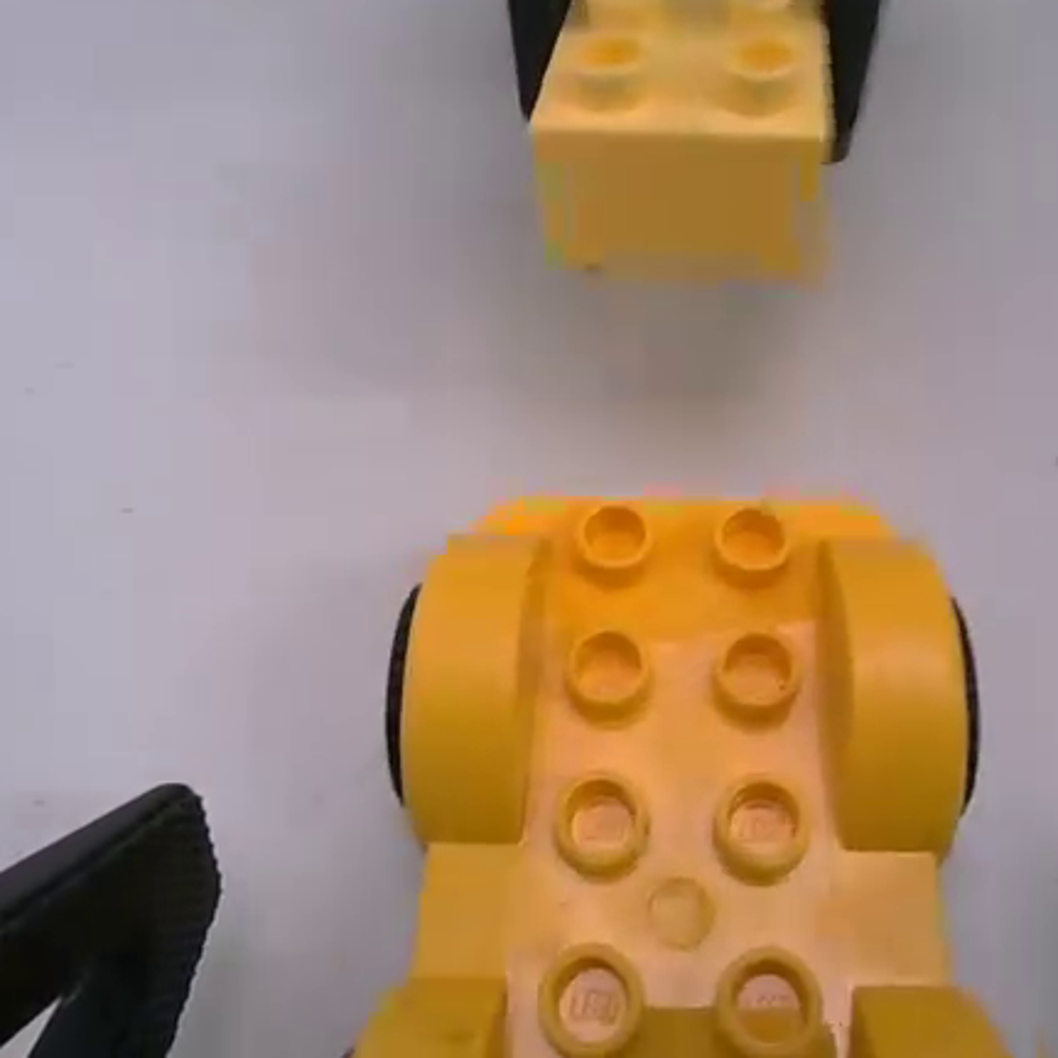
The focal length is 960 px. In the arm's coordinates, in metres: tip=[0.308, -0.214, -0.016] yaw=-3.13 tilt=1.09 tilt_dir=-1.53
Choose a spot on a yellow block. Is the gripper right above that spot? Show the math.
Yellow block: pixel (678, 131)
Going straight down, the gripper lands at: (669, 833)
Error right in the image ≈ 0.004 m
Error up in the image ≈ 0.060 m
Image right, in the arm's axes = (cos(yaw), sin(yaw)) = (cos(-3.13), sin(-3.13)) = (-1.000, -0.012)
Image up, in the arm's axes = (-sin(yaw), cos(yaw)) = (0.012, -1.000)
Move = error right · image right + error up · image up = 0.004 · (-1.000, -0.012) + 0.060 · (0.012, -1.000) = (-0.003, -0.060) m
Target = tip + move = (0.308, -0.214) + (-0.003, -0.060) = (0.305, -0.274) m
Distance to move = √((-0.003)² + (-0.060)²) = 0.060 m
Lined up (within 0.02 m)? 0.060 ≥ 0.02, so no
